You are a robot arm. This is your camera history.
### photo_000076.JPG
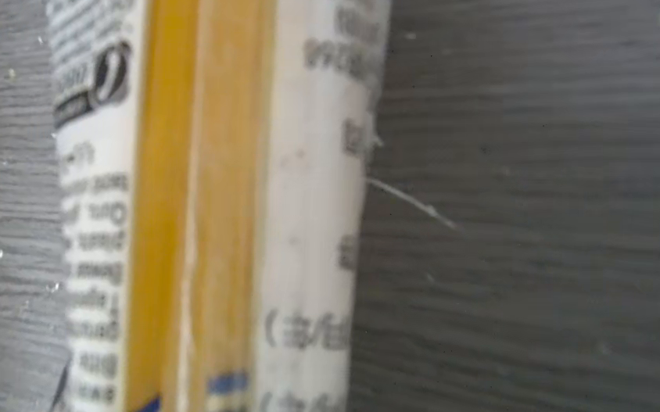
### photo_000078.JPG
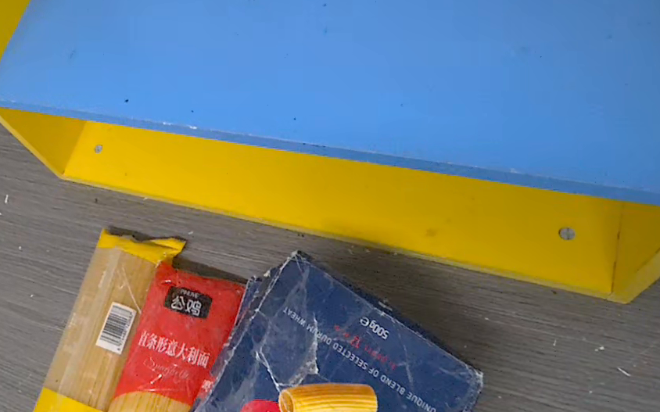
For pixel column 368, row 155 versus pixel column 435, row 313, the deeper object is pixel column 435, row 313.
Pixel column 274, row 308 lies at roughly 0.339m from the camera.
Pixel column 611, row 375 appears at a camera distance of 0.400m.
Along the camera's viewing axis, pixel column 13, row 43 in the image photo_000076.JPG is 0.144m out.
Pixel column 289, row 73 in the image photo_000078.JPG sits 0.363m from the camera.
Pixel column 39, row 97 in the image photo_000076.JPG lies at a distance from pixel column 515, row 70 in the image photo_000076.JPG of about 0.122m.
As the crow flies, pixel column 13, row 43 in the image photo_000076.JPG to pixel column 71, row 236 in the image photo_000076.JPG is 0.119m.
